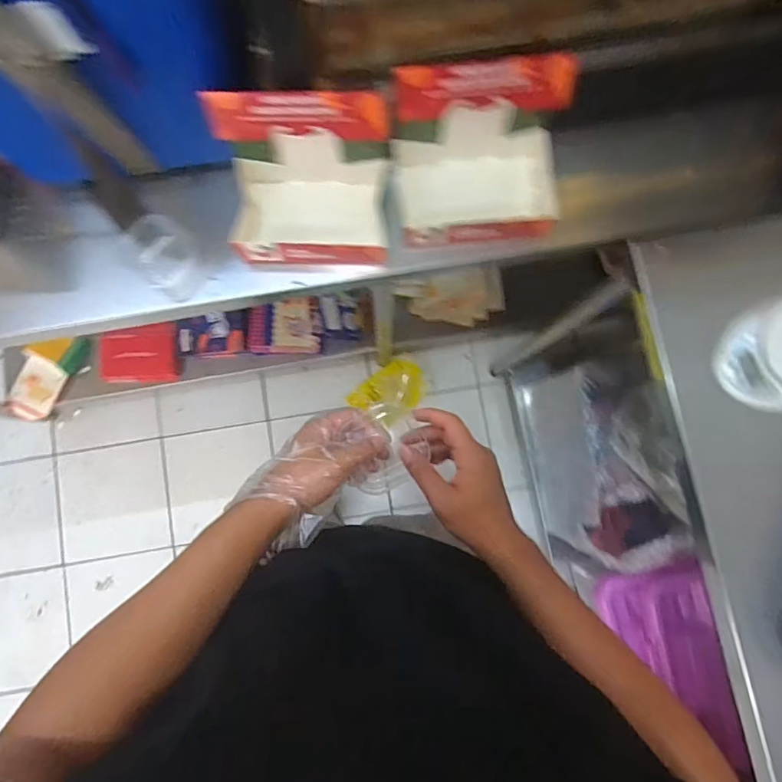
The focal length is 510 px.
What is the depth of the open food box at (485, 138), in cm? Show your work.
Edges: (485, 60), (485, 242)
Physical size ≈ 20.5 cm
Size in the image = 242 - 60 = 182 px
Depth = focal length · physical size / size in the image = 510 · 20.5 / 182 = 57.4 cm
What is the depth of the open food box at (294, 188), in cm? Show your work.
Edges: (204, 112), (388, 113)
Physical size ≈ 20.8 cm
Size in the image = √((388 - 204)² + (113 - 112)²) = 184 px
Depth = focal length · physical size / size in the image = 510 · 20.8 / 184 = 57.7 cm
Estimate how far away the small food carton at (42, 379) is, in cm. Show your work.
Edges: (61, 338), (31, 421)
Physical size ≈ 22.5 cm
Size in the image = √((61 - 31)² + (421 - 338)²) = 88 px
Depth = focal length · physical size / size in the image = 510 · 22.5 / 88 = 130.4 cm
